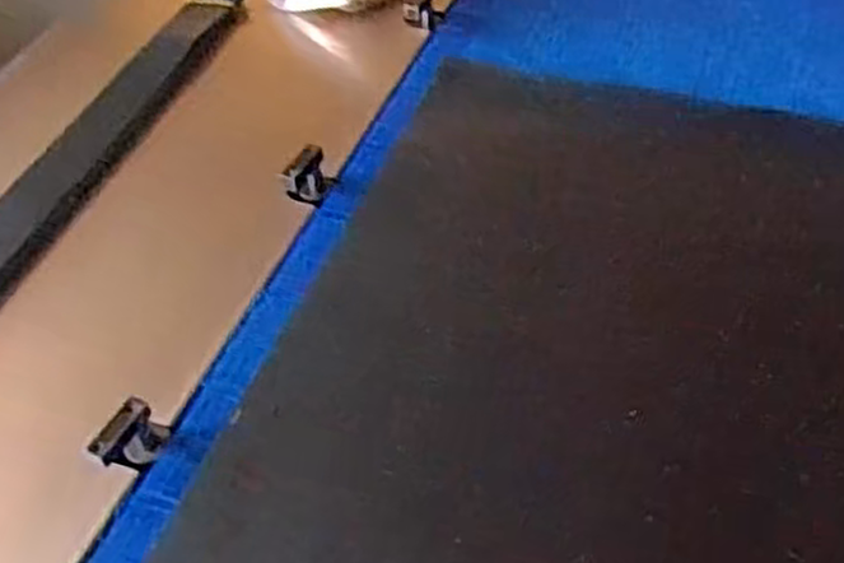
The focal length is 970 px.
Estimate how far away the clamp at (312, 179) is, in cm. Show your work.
Endpoints: (323, 151), (285, 193)
Actual span ≈ 5.3 cm
Apparent span = sqrt((323 - 285)^2 + (193 - 151)^2) = 57 px
Depth = focal length * actual span / apparent span = 970 * 5.3 / 57 = 90.2 cm
